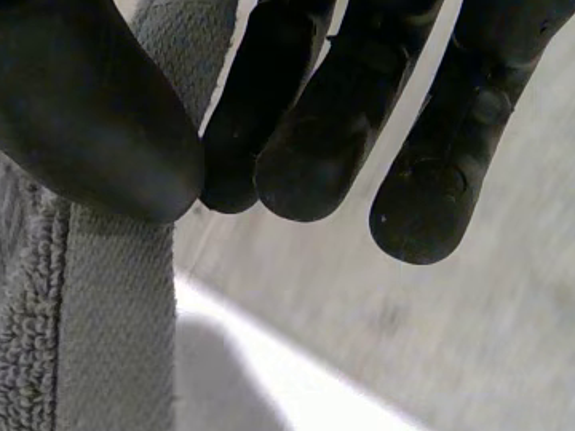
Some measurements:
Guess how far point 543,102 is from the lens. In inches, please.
~22.0 in
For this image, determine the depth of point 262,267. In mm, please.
~638 mm
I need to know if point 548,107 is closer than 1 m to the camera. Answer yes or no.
Yes
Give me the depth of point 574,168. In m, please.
~0.545 m
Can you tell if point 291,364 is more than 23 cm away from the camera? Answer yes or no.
Yes
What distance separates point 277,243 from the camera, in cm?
~63.5 cm
